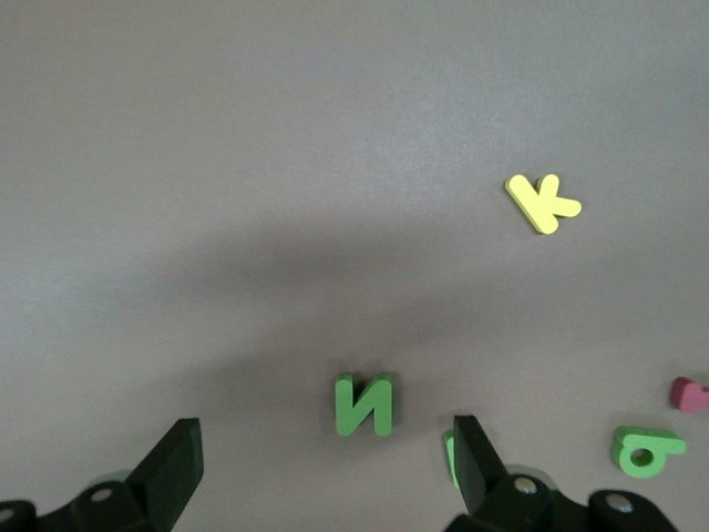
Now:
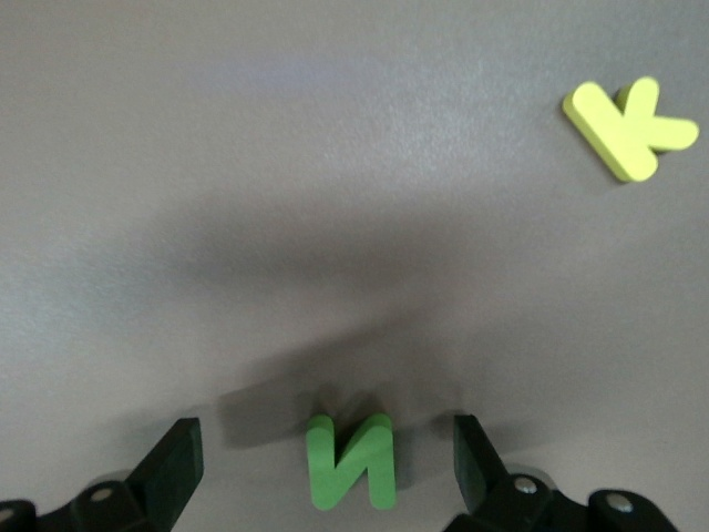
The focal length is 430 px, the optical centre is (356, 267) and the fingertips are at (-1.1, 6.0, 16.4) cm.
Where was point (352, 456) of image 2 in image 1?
[364, 400]
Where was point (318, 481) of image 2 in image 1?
[341, 416]
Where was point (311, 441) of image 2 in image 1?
[338, 389]
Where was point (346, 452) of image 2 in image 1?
[360, 397]
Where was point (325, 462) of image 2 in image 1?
[346, 403]
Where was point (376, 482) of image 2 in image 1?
[379, 418]
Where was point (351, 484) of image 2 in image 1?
[363, 419]
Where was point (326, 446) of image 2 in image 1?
[347, 392]
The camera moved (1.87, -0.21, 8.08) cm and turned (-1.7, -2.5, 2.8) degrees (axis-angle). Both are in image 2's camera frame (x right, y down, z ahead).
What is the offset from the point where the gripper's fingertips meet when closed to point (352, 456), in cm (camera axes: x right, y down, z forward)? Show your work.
Same point in image 1: (364, 400)
Lens distortion: small
Corrected for the turn = (364, 400) rotated by (1.7, 2.5, -2.8) degrees = (389, 385)
Parallax in y = 385 − 456 = -71 px
Pixels from centre = 385 − 267 = 118 px
Depth = (focal length × move down − pixels from centre × move ahead) / parallax = (430 × (-0.21) − 118 × 8.08) / (-71) = (-90.3 − 953.44) / (-71) = -1043.74 / (-71) = 14.7 cm
Right of the camera = (x − centre x) × depth / focal length = (352 − 356) × 14.7 / 430 = -0.1 cm
Down from the camera = (y − centre y) × depth / focal length = (456 − 267) × 14.7 / 430 = 6.5 cm
Offset = (right, down, depth) − fingertips = (-0.1, 6.5, 14.7) − (-1.1, 6.0, 16.4) = (1.0, 0.5, -1.7) cm
Is that point where the fingertips would close? yes
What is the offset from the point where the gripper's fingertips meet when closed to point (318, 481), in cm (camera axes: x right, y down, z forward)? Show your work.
Same point in image 1: (341, 416)
Lens distortion: small
Corrected for the turn = (341, 416) rotated by (1.7, 2.5, -2.8) degrees = (367, 402)
Parallax in y = 402 − 481 = -79 px
Pixels from centre = 402 − 267 = 135 px
Depth = (focal length × move down − pixels from centre × move ahead) / parallax = (430 × (-0.21) − 135 × 8.08) / (-79) = (-90.3 − 1090.8) / (-79) = -1181.1 / (-79) = 15.0 cm
Right of the camera = (x − centre x) × depth / focal length = (318 − 356) × 15.0 / 430 = -1.3 cm
Down from the camera = (y − centre y) × depth / focal length = (481 − 267) × 15.0 / 430 = 7.5 cm
Offset = (right, down, depth) − fingertips = (-1.3, 7.5, 15.0) − (-1.1, 6.0, 16.4) = (-0.2, 1.5, -1.4) cm
Is that point where the fingertips would close? maybe
